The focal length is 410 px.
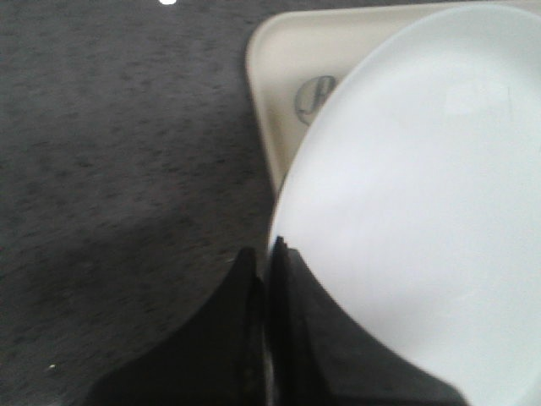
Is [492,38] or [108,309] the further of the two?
[108,309]

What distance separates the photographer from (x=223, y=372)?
61 mm

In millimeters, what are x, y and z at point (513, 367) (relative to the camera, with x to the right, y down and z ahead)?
(113, 85, 194)

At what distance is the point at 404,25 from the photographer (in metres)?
0.290

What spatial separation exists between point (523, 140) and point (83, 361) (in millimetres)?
217

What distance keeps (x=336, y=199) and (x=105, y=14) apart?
17.0 centimetres

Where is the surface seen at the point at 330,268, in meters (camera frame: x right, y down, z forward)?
(0.022, 0.031, 0.153)

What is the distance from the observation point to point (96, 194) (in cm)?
20.5

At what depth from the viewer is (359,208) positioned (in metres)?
0.156

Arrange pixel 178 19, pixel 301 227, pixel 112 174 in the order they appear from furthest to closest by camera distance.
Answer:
pixel 178 19
pixel 112 174
pixel 301 227

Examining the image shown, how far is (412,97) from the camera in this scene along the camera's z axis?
160 mm

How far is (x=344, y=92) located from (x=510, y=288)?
4.74 inches

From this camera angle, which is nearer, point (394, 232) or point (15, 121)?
point (394, 232)

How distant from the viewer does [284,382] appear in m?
0.085

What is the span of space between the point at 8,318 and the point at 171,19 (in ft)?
0.570

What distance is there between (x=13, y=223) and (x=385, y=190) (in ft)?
0.544

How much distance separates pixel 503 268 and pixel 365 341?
0.463ft

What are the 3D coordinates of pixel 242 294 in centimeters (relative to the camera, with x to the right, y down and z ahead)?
(-0.6, 2.5, 9.2)

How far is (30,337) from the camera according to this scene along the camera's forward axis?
182 millimetres

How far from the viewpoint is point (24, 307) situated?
0.605ft

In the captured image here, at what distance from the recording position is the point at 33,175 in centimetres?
19.8

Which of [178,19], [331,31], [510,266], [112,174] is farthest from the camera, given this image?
[331,31]

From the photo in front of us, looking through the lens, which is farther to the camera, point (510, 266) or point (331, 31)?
point (331, 31)
